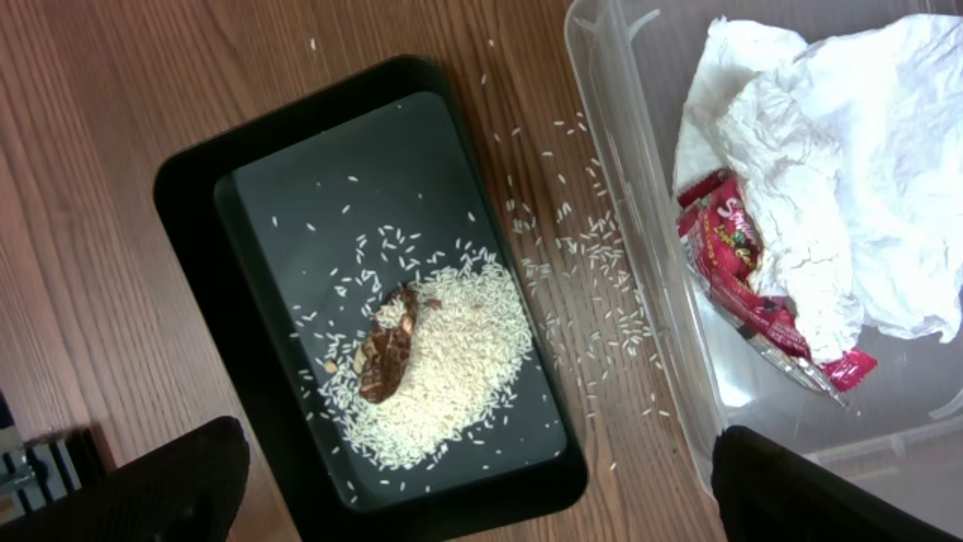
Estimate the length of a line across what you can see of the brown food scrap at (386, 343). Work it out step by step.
Real size: about 2.6 cm
Endpoints: (369, 338), (409, 351)
Apparent size = sqrt((409 - 369)^2 + (351 - 338)^2) = 42 px
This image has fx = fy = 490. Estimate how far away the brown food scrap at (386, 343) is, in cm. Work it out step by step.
Distance from the camera = focal length * real size / apparent size = 490 * 2.6 / 42 = 30.3 cm
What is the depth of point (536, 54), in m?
0.283
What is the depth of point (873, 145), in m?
0.253
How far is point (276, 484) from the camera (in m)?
0.302
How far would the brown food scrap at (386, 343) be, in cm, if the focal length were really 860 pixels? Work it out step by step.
Distance from the camera = focal length * real size / apparent size = 860 * 2.6 / 42 = 53.2 cm
